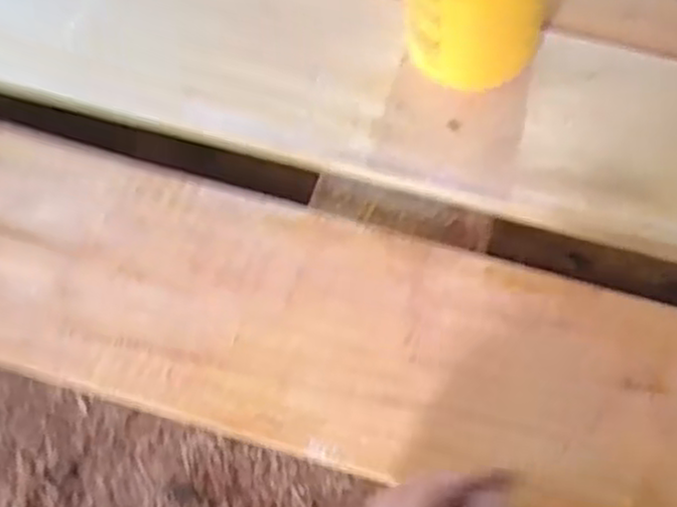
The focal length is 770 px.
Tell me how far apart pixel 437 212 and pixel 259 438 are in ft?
0.64

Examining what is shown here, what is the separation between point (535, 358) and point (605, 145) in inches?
6.44

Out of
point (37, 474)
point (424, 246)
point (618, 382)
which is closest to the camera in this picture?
point (618, 382)

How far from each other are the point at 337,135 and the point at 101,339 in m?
0.21

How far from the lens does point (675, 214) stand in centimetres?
49.6

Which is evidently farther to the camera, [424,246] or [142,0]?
[142,0]

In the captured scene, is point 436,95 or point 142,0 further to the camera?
point 142,0

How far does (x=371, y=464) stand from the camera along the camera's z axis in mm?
445

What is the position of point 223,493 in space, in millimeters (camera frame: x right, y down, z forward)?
(-184, 394, 1288)

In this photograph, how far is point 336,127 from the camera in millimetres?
558

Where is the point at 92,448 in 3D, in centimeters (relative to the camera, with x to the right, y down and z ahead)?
(-40.7, 32.9, 134.5)

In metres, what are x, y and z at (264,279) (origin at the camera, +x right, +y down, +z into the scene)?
(-0.046, 0.017, 0.502)

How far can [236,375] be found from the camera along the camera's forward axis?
48.0 centimetres

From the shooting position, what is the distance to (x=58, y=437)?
133.6cm

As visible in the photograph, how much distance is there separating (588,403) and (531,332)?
0.180 feet

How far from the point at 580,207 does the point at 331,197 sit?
175 mm

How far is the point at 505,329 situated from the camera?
1.560 ft

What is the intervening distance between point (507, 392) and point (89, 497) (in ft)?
3.40

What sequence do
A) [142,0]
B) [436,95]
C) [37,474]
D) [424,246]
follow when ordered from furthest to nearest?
[37,474], [142,0], [436,95], [424,246]

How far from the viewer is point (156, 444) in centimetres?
133.0

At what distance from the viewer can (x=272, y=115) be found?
575 mm

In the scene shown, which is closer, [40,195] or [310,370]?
[310,370]

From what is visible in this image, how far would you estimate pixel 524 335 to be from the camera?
47.2 cm
